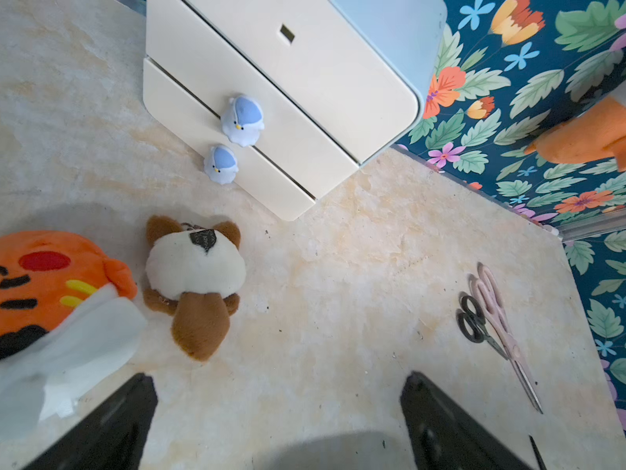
how far away is pixel x=348, y=201 from the camera in this shot
(Unit: inches)
Roughly 13.6 inches.

How far is it from pixel x=488, y=20 over to pixel x=159, y=79, in inches?
Roughly 14.1 inches.

Note to self: check how much farther pixel x=461, y=296 is from the camera than pixel x=488, y=20. (Unit: inches)
Roughly 3.8 inches.

